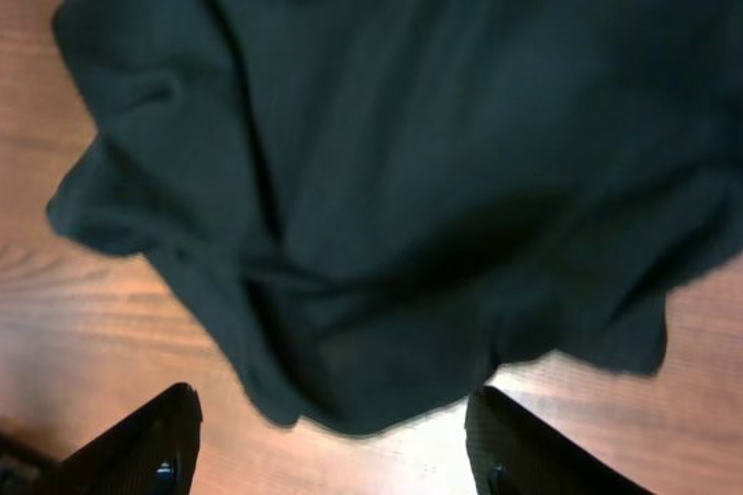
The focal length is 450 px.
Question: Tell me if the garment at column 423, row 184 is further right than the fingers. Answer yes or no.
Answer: Yes.

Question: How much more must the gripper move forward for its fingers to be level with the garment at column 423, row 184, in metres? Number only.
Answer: 0.152

